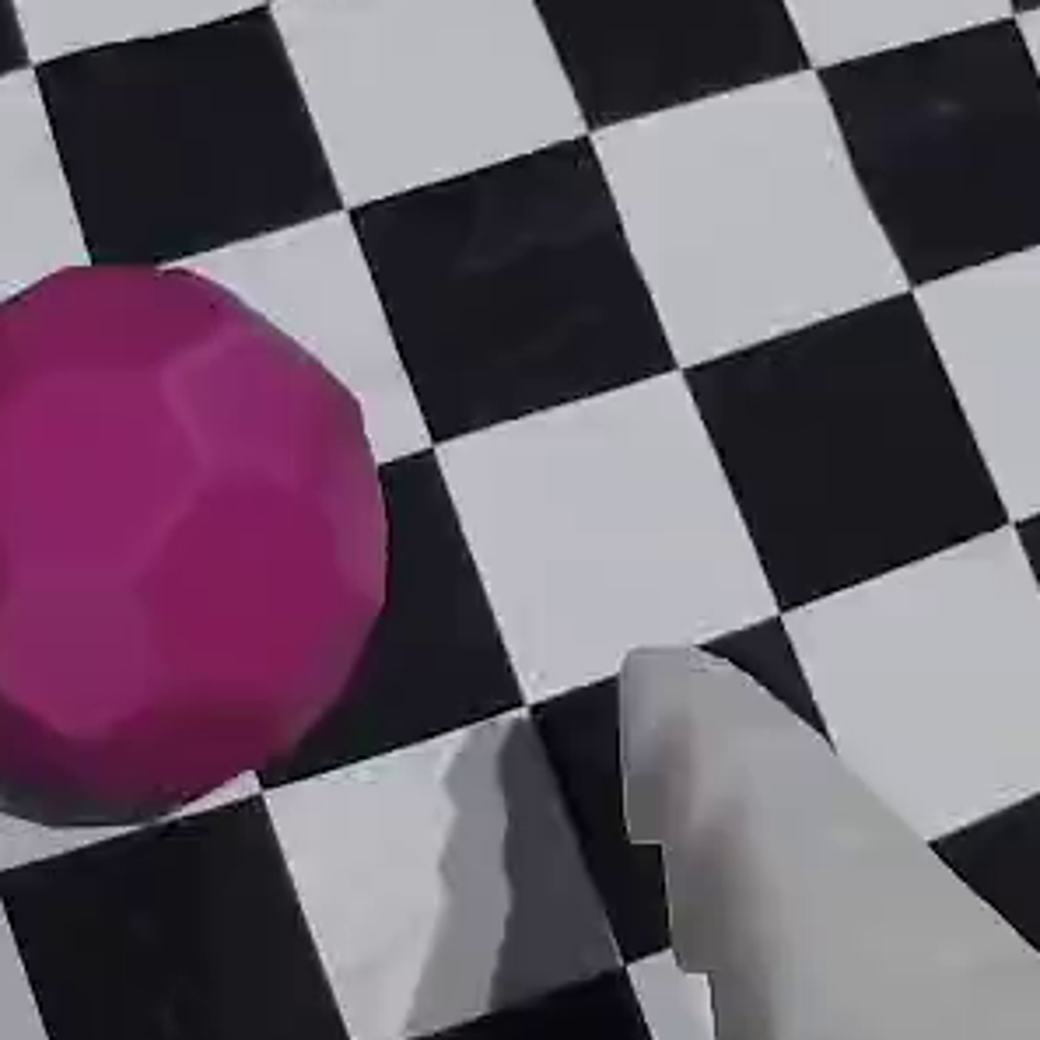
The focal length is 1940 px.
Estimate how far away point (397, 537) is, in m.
0.139
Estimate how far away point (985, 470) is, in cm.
14.3
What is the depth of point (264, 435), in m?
0.110
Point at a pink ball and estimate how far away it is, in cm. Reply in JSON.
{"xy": [120, 544], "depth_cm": 10.6}
